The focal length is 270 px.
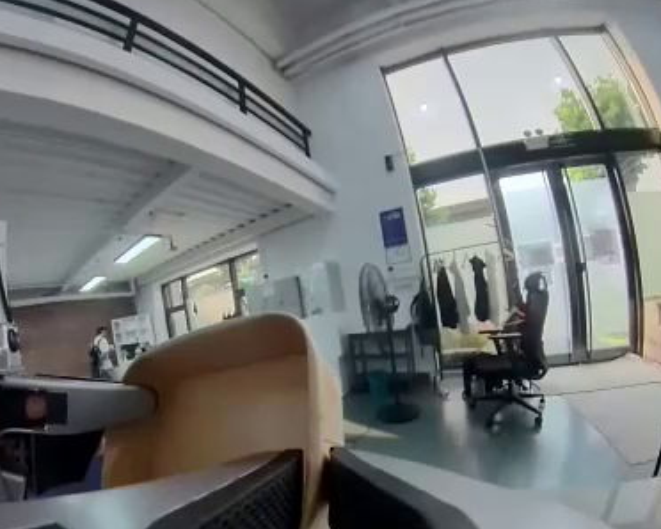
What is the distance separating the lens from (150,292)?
4.889 m

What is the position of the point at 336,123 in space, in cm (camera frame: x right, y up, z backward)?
(9.9, 198.5, -368.3)

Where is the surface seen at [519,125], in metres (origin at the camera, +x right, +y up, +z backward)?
(2.310, 1.806, -2.894)

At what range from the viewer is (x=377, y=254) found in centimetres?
328.9

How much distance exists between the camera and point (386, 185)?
332.8 centimetres

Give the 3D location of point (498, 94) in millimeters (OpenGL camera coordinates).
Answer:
(2135, 2260, -3013)

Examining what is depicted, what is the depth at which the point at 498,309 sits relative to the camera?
2.502 metres

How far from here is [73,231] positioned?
2.572 m

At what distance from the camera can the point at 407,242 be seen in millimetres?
3159

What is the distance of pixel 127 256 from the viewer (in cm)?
302.9

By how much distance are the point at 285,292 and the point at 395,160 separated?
213.9 cm

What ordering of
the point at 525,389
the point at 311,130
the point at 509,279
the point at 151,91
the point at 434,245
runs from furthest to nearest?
the point at 311,130
the point at 434,245
the point at 509,279
the point at 525,389
the point at 151,91

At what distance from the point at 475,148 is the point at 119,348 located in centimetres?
677.8

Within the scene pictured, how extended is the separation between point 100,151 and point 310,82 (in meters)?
3.261

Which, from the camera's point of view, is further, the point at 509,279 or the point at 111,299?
the point at 111,299

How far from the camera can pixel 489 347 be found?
2848 millimetres

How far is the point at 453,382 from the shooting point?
8.978ft

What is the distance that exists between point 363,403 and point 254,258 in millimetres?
2867

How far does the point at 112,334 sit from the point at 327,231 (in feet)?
15.503

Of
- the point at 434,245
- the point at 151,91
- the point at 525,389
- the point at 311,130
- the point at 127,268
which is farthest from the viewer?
the point at 127,268

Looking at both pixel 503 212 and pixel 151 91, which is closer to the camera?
pixel 151 91

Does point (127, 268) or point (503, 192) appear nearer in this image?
point (503, 192)

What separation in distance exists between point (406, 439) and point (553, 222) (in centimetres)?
290.3
